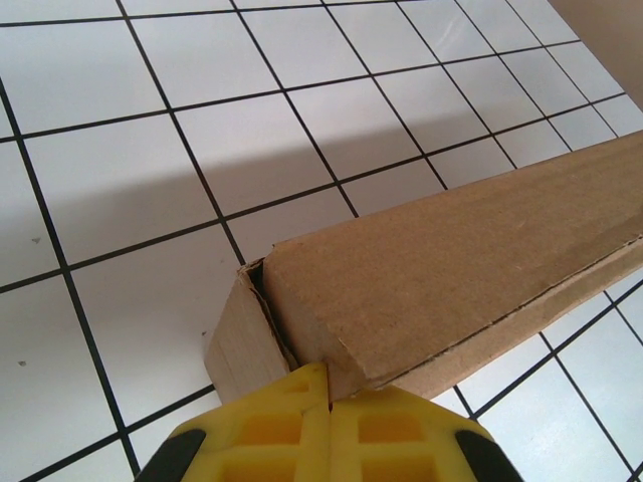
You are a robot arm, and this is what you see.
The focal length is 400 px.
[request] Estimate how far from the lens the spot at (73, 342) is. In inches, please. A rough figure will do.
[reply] ~9 inches
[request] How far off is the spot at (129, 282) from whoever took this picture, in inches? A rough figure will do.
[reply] ~10 inches
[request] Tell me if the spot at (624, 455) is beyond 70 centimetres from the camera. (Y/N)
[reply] N
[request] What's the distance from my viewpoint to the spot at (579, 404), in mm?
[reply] ~307 millimetres
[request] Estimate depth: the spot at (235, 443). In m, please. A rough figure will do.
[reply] ~0.06 metres
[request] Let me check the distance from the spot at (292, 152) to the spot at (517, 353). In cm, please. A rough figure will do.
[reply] ~24 centimetres
